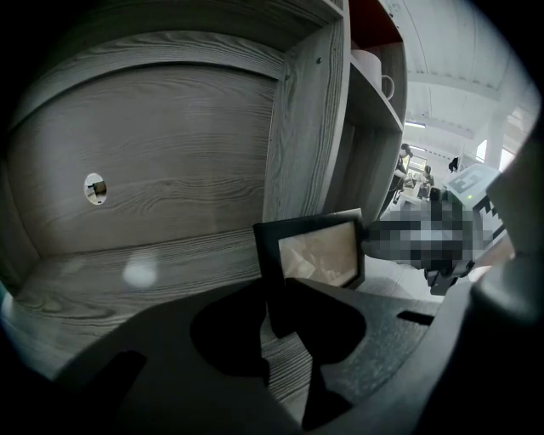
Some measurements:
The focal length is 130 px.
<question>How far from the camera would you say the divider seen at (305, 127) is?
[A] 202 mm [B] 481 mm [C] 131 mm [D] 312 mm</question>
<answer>C</answer>
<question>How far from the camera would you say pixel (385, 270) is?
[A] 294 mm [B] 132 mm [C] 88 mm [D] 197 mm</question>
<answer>D</answer>
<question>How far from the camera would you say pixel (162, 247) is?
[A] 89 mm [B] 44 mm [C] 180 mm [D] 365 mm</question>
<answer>C</answer>
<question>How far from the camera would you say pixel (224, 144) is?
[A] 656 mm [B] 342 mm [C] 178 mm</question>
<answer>C</answer>
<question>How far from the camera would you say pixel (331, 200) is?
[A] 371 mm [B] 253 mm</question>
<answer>A</answer>
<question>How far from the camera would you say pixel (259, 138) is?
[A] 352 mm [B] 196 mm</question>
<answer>B</answer>
